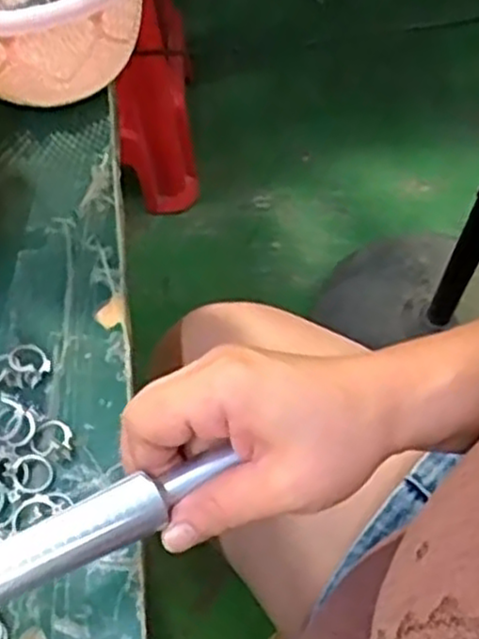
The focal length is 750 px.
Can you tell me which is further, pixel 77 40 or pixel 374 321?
pixel 374 321

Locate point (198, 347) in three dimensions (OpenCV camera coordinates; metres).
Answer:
(-0.029, 0.020, 0.514)

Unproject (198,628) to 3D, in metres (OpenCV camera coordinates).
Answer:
(-0.055, 0.414, 0.980)

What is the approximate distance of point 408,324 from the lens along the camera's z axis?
3.854 feet

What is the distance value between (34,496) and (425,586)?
18.7 cm

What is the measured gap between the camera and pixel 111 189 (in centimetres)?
42.9

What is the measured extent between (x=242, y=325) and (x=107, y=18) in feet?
0.69

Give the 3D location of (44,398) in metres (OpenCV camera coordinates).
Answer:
(-0.097, 0.039, 0.367)

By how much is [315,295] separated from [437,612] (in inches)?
42.24

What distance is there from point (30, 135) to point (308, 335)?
0.746 ft

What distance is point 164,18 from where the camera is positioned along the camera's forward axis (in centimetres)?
125.0

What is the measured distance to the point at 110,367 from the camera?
1.238ft

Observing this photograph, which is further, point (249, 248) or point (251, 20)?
point (251, 20)

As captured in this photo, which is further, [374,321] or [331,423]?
[374,321]

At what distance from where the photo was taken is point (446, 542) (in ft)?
0.76

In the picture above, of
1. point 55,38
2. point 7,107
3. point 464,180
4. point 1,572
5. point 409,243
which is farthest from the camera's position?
point 464,180

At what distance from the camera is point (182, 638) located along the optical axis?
38.22 inches

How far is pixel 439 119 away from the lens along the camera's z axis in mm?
1463

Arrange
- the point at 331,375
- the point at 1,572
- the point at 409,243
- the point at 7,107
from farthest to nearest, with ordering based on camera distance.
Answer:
the point at 409,243 → the point at 7,107 → the point at 331,375 → the point at 1,572

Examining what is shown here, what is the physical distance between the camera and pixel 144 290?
4.120 ft

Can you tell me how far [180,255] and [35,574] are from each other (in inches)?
41.59

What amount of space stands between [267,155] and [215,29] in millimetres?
283

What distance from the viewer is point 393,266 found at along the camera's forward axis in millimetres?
1255
